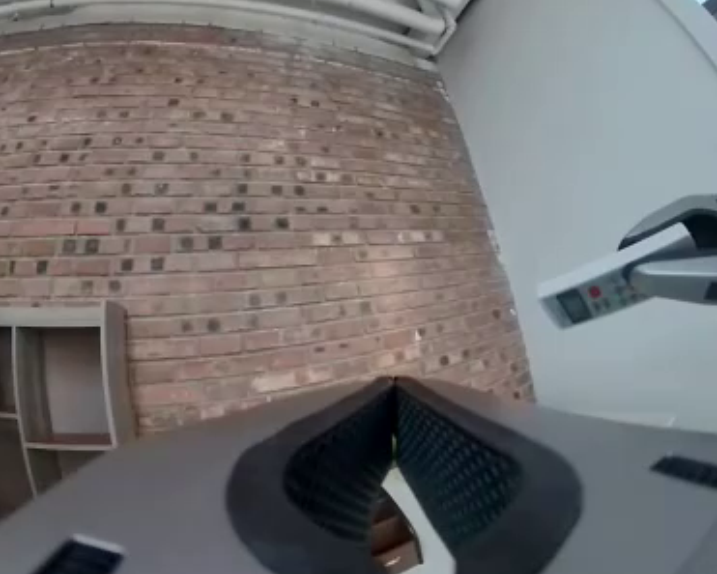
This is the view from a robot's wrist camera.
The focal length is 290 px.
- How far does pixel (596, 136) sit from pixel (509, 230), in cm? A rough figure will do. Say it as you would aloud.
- fifty-five centimetres
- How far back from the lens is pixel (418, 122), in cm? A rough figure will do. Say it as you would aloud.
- one hundred twenty-four centimetres
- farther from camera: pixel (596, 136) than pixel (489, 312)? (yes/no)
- no
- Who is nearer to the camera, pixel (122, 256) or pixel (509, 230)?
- pixel (122, 256)
